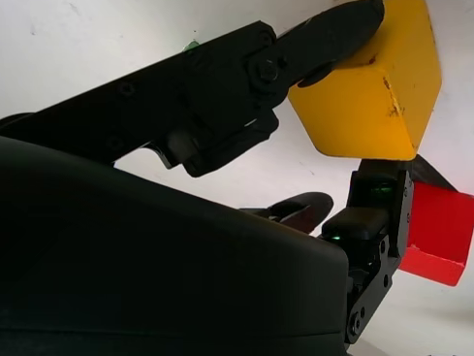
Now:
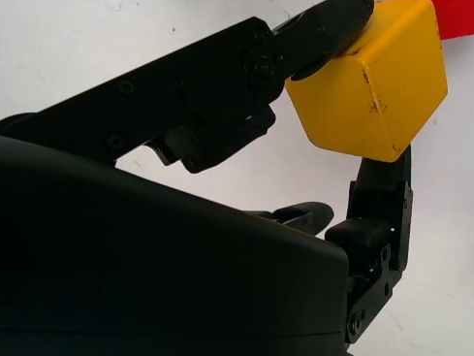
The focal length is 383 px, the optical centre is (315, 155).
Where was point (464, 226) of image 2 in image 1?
[414, 294]
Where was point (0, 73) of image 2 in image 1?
[29, 96]
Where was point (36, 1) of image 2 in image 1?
[78, 81]
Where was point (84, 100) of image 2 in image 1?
on the gripper
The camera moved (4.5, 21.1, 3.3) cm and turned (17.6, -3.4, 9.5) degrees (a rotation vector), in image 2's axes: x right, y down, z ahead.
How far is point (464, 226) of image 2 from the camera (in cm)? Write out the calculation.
In image 1: (414, 294)
Lens distortion: small
Corrected for the turn = (414, 294) rotated by (-17.6, 3.4, -9.5) degrees = (496, 428)
Disparity in y = 428 - 226 = 202 px
Pixels from centre = 428 - 155 = 273 px
Depth = (focal length · move down - pixels from centre · move ahead) / disparity = (383 · 21.1 - 273 · 3.3) / 202 = (8081.3 - 900.9) / 202 = 7180.4 / 202 = 35.5 cm
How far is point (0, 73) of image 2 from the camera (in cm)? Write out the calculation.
In image 1: (29, 96)
Lens distortion: small
Corrected for the turn = (29, 96) rotated by (-17.6, 3.4, -9.5) degrees = (62, 259)
Disparity in y = 259 - 73 = 186 px
Pixels from centre = 259 - 155 = 104 px
Depth = (focal length · move down - pixels from centre · move ahead) / disparity = (383 · 21.1 - 104 · 3.3) / 186 = (8081.3 - 343.2) / 186 = 7738.1 / 186 = 41.6 cm
